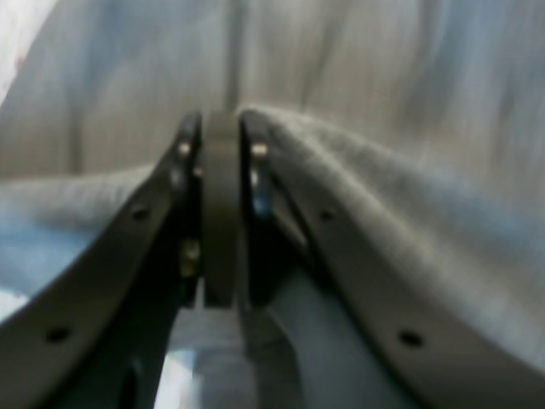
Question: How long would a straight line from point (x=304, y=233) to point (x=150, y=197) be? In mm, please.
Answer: 30 millimetres

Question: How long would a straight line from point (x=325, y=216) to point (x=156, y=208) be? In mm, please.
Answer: 32 millimetres

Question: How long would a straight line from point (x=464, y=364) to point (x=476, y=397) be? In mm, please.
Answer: 5 millimetres

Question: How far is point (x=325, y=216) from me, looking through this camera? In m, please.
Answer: 0.085 metres

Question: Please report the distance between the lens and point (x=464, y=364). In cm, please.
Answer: 5.7 centimetres

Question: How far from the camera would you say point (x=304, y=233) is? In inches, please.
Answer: 3.2 inches

